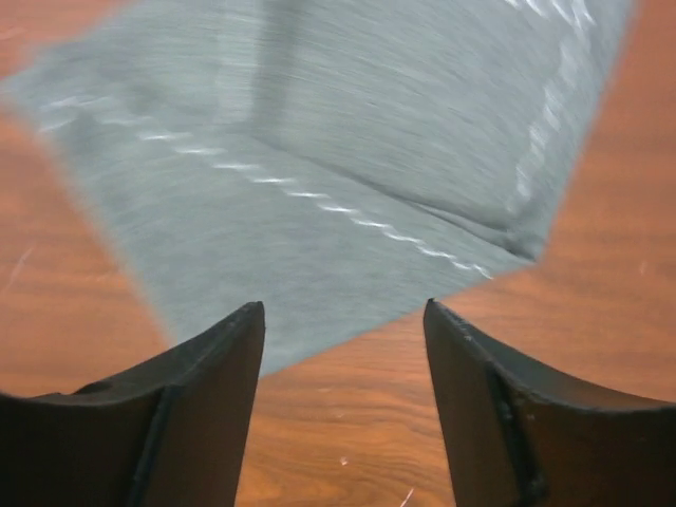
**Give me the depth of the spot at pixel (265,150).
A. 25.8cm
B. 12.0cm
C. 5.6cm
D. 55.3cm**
A.

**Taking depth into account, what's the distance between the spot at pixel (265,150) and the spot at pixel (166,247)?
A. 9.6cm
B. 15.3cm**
A.

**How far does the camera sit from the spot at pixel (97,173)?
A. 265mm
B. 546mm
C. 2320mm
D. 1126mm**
A.

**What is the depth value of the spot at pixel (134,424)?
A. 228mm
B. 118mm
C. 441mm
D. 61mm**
D.

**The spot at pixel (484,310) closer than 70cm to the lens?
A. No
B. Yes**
B.

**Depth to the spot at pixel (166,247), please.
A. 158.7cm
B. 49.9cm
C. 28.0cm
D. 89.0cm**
C.

